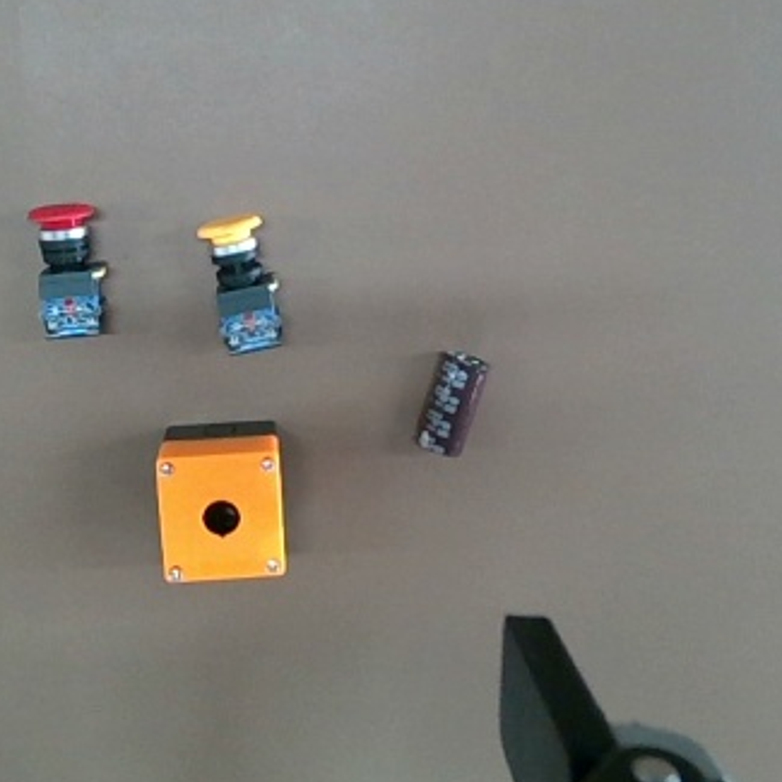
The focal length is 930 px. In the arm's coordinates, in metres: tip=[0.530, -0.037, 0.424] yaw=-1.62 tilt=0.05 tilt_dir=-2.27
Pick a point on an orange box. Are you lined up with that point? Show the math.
Orange box: pixel (215, 470)
Spot straight below the gripper: (248, 302)
Offset right in the picture: about -0.021 m
Offset up in the picture: about -0.094 m
Picture right, in the arm's axes = (cos(yaw), sin(yaw)) = (cos(-1.62), sin(-1.62)) = (-0.049, -0.999)
Picture up, in the arm's axes = (-sin(yaw), cos(yaw)) = (0.999, -0.049)
Move = offset right * picture right + offset up * picture up = -0.021 * (-0.049, -0.999) + (-0.094) * (0.999, -0.049) = (-0.093, 0.026) m
Target = tip + move = (0.530, -0.037) + (-0.093, 0.026) = (0.437, -0.011) m
Length of the move = sqrt((-0.093)^2 + 0.026^2) = 0.097 m
Lined up (within 0.02 m)? 0.097 >= 0.02, so no
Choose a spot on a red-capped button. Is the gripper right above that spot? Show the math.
Red-capped button: pixel (56, 217)
Spot straight below the gripper: (248, 302)
Offset right in the picture: about -0.111 m
Offset up in the picture: about 0.053 m
Picture right, in the arm's axes = (cos(yaw), sin(yaw)) = (cos(-1.62), sin(-1.62)) = (-0.049, -0.999)
Picture up, in the arm's axes = (-sin(yaw), cos(yaw)) = (0.999, -0.049)
Move = offset right * picture right + offset up * picture up = -0.111 * (-0.049, -0.999) + 0.053 * (0.999, -0.049) = (0.058, 0.108) m
Target = tip + move = (0.530, -0.037) + (0.058, 0.108) = (0.588, 0.071) m
Length of the move = sqrt(0.058^2 + 0.108^2) = 0.123 m
Lined up (within 0.02 m)? 0.123 >= 0.02, so no
